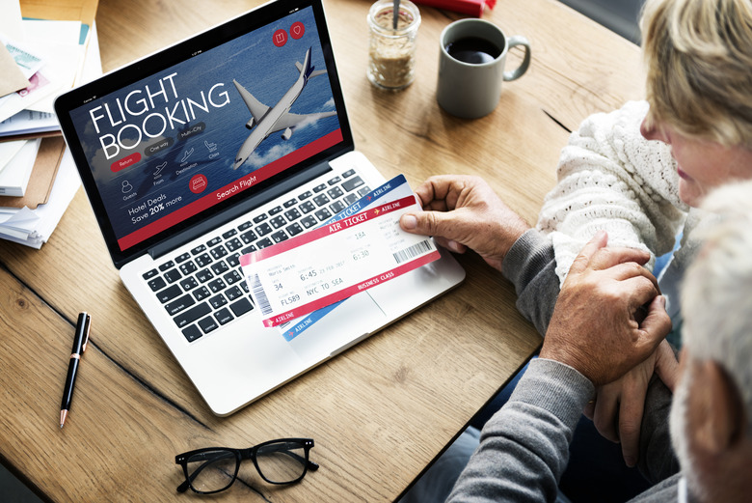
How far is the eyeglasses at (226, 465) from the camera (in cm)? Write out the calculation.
Opposite edges: (180, 484), (318, 467)
Physical size ≈ 13.5 cm
Size in the image = √((318 − 180)² + (484 − 467)²) = 139 px
Focal length ≈ 1250 px
Depth = focal length × physical size ÷ size in the image = 1250 × 13.5 ÷ 139 = 121.4 cm
